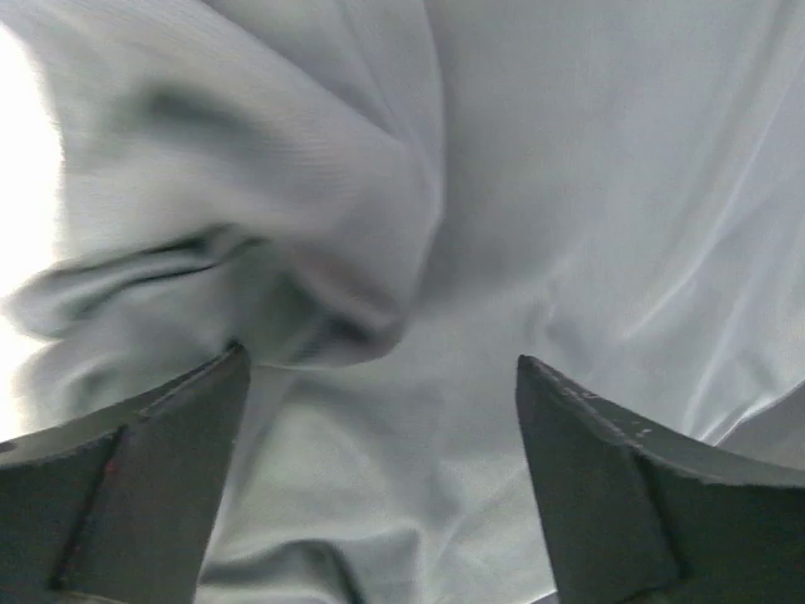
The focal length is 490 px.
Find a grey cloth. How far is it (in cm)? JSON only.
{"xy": [644, 122], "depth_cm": 19.5}
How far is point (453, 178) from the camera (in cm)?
18.2
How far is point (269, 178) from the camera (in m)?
0.14
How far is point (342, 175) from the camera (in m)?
0.15
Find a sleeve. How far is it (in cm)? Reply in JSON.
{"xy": [253, 150], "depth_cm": 13.8}
